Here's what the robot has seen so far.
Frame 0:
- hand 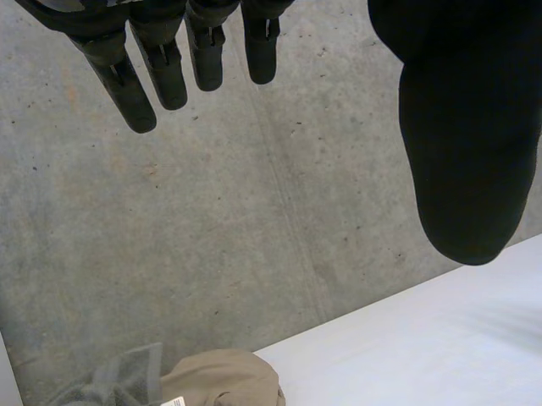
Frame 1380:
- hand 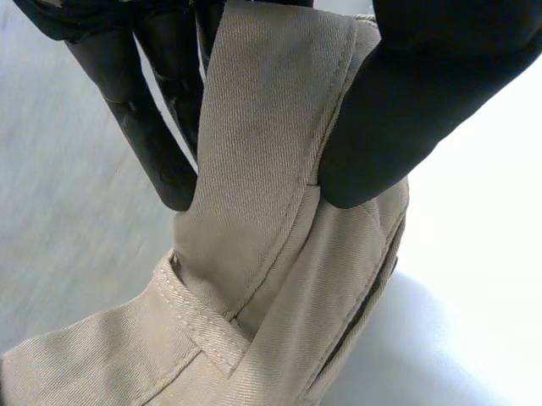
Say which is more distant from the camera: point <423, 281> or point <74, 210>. point <74, 210>
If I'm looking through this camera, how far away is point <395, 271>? ~290 mm
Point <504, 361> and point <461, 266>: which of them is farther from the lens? point <461, 266>
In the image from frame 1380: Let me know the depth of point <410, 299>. ~257 mm
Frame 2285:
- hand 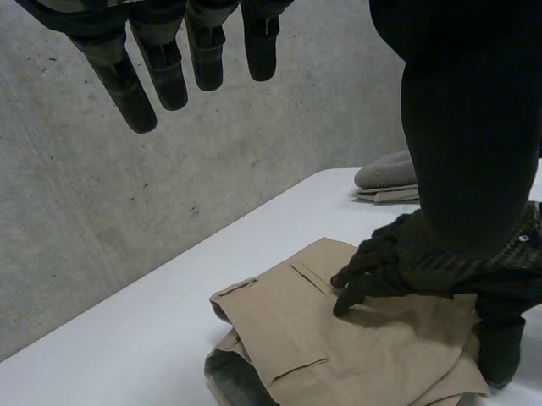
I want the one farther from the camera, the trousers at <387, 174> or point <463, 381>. the trousers at <387, 174>
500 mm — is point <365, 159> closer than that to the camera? no
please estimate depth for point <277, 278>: ~402 mm
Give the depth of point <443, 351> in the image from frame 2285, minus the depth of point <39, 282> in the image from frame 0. -356 mm
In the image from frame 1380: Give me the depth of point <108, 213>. ~484 mm
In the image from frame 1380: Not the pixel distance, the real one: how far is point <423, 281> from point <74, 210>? ~451 mm
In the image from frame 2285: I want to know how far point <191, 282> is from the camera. ~584 mm
